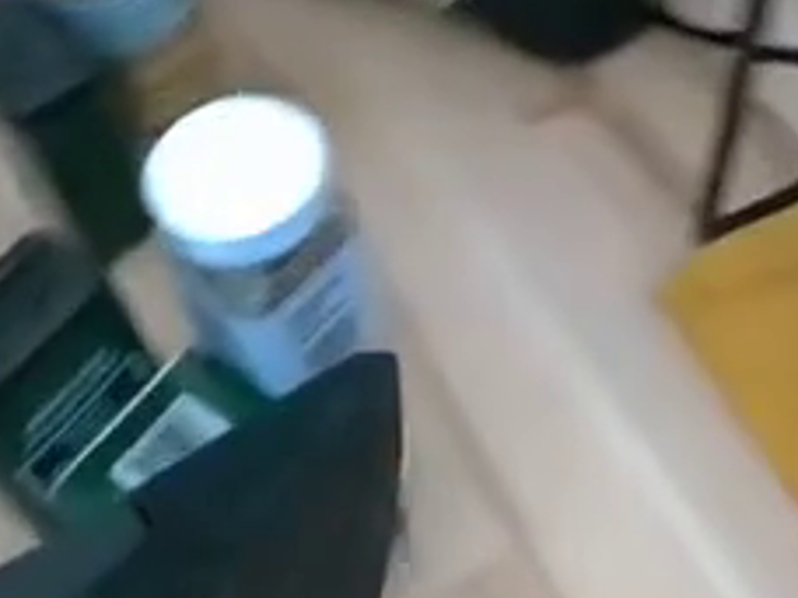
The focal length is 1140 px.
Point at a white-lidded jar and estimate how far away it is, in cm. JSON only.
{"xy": [239, 173], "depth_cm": 29.1}
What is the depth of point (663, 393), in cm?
37.7
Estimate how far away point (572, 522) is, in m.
0.350
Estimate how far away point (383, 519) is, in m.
0.095
